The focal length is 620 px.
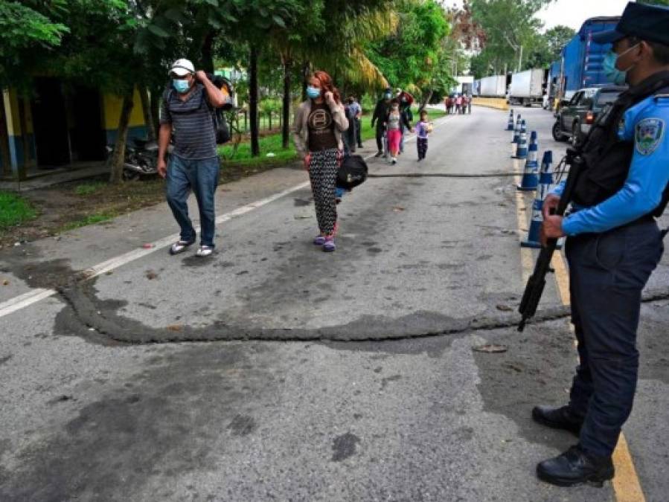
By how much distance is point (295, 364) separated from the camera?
388 centimetres

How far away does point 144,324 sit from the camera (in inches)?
179

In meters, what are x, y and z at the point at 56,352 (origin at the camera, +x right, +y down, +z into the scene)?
(-1.86, 0.68, 4.12)

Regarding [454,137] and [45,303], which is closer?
[45,303]

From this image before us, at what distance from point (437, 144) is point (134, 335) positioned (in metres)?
17.2

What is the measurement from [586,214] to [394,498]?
4.66ft

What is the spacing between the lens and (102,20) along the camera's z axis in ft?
31.3

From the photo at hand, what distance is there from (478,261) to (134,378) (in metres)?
3.67

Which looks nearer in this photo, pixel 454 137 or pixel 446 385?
pixel 446 385

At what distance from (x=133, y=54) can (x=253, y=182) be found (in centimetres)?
316

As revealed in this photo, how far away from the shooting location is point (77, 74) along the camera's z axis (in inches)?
386

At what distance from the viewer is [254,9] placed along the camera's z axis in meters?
8.84

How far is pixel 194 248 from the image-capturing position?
22.1 feet

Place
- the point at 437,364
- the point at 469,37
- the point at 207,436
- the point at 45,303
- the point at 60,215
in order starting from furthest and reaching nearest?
the point at 469,37 > the point at 60,215 > the point at 45,303 > the point at 437,364 > the point at 207,436

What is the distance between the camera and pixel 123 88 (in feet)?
33.9

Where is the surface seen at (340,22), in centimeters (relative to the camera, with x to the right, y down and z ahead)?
(11, -438, 1180)

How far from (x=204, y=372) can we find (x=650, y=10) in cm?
298

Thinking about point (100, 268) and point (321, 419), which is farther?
point (100, 268)

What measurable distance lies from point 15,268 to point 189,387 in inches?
137

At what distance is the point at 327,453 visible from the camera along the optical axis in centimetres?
294

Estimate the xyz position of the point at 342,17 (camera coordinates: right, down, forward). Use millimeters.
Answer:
(155, -4431, 11680)

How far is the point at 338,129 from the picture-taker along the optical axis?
20.8ft

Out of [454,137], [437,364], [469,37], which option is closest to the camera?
[437,364]
